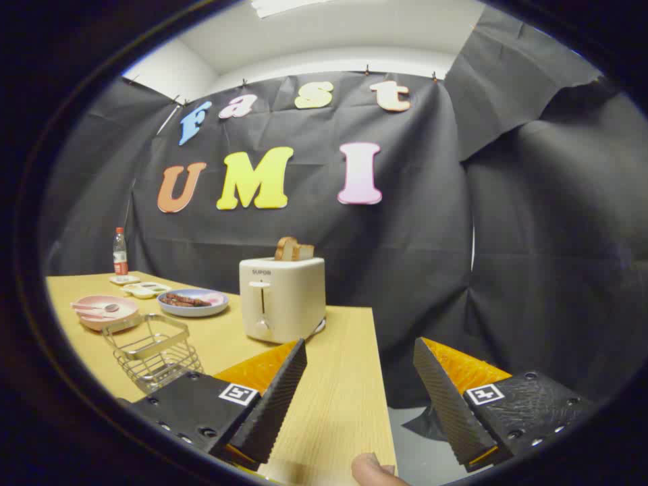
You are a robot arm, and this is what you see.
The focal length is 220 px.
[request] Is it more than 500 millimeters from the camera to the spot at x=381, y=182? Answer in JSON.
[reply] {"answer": true}
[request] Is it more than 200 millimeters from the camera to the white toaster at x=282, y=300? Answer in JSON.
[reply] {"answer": true}
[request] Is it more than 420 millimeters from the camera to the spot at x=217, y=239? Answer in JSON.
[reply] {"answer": true}
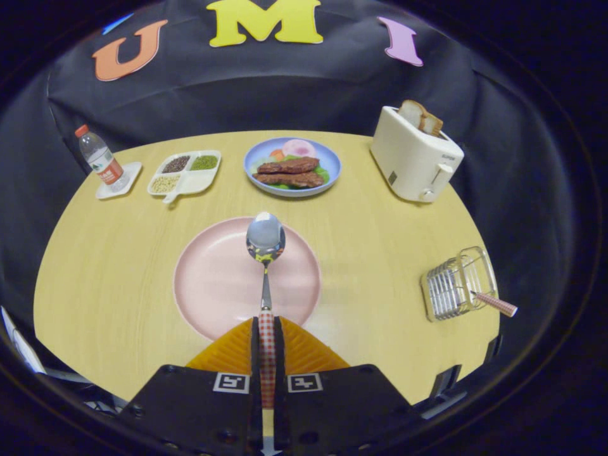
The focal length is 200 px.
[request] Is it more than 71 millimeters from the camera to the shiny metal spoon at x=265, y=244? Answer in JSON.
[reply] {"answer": true}
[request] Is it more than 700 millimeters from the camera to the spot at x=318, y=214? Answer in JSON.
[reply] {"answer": false}
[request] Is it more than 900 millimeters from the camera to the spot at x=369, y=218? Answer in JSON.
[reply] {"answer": false}
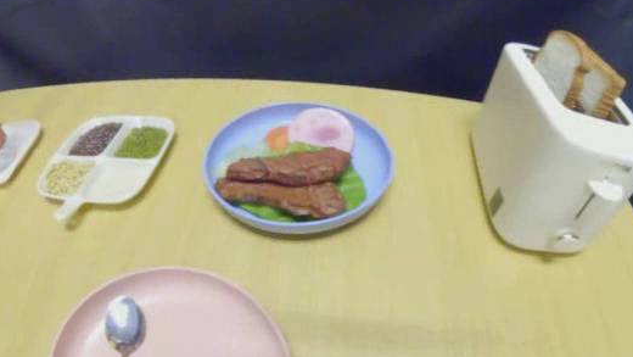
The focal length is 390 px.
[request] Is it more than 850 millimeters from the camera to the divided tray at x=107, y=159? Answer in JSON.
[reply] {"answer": false}
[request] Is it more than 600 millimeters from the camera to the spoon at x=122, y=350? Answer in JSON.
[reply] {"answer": false}
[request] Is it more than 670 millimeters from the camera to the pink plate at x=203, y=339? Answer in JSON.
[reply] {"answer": false}
